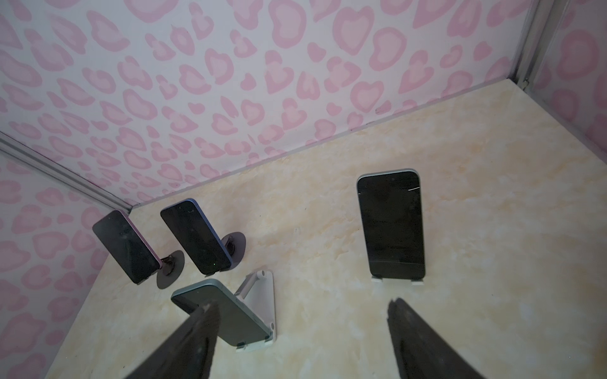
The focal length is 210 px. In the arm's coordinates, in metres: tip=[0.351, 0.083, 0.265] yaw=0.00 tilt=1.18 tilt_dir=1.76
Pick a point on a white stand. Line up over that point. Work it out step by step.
White stand: pixel (417, 282)
Where the gripper would land: (380, 350)
Gap right in the image ~ 0.068 m
Gap up in the image ~ 0.071 m
Image right, in the arm's axes = (cos(yaw), sin(yaw)) = (cos(0.00), sin(0.00)) = (1.000, 0.000)
Image up, in the arm's axes = (-sin(yaw), cos(yaw)) = (0.000, 1.000)
Move = gap right * image right + gap up * image up = 0.068 * (1.000, 0.000) + 0.071 * (0.000, 1.000) = (0.068, 0.071) m
Goal = tip + move = (0.351, 0.083) + (0.068, 0.071) = (0.419, 0.154) m
Length of the move = sqrt(0.068**2 + 0.071**2) = 0.098 m
Lined up before the move (within 0.02 m)? 0.098 >= 0.02, so no
